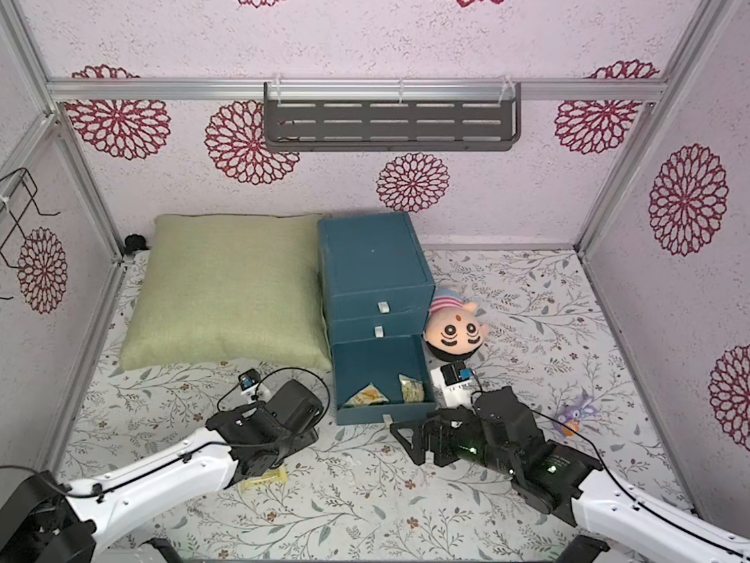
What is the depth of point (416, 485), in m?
0.874
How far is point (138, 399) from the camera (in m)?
0.978
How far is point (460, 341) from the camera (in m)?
0.977
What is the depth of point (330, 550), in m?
0.806
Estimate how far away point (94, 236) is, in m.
1.205
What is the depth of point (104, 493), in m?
0.464
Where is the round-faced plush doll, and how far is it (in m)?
(454, 332), 0.974 m
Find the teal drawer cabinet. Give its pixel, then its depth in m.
(377, 276), 0.892 m
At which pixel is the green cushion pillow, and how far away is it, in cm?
(257, 296), 97.5 cm
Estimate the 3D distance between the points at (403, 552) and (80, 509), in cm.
54.9
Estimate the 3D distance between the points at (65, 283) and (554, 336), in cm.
106.2
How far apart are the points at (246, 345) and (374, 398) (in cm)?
26.7
